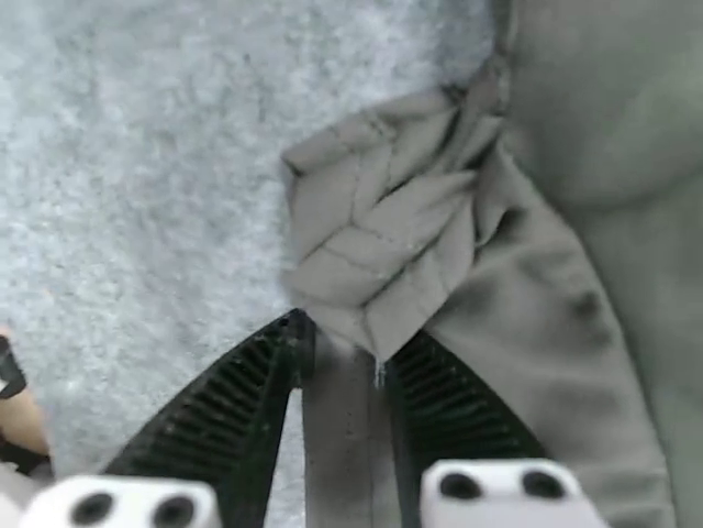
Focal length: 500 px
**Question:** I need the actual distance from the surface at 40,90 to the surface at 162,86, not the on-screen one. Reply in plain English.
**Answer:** About 2.6 centimetres, straight-line.

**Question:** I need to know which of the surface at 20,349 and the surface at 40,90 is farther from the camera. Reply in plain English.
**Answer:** The surface at 20,349 sits farther back.

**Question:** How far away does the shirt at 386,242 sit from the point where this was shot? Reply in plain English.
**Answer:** About 10.1 centimetres from the camera.

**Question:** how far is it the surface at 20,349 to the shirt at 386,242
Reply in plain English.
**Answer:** Close to 11.0 centimetres.

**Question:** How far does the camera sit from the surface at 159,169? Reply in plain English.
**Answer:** Maybe 10.7 centimetres.

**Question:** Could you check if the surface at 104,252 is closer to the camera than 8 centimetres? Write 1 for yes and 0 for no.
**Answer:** 0

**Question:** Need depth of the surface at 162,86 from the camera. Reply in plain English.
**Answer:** Looks like 9.8 centimetres.

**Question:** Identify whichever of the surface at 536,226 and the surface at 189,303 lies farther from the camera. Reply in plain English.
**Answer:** My answer is the surface at 189,303.

